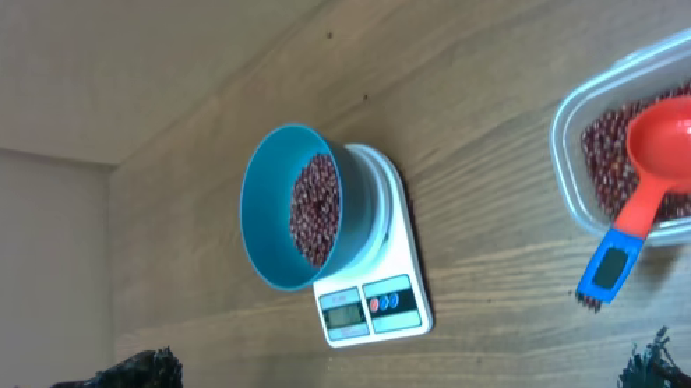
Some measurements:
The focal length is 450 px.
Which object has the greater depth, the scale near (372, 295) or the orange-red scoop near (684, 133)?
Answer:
The scale.
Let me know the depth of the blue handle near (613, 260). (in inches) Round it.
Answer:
11 in.
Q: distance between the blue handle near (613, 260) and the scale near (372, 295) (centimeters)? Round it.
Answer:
28 cm.
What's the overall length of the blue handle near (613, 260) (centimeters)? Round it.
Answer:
4 cm.
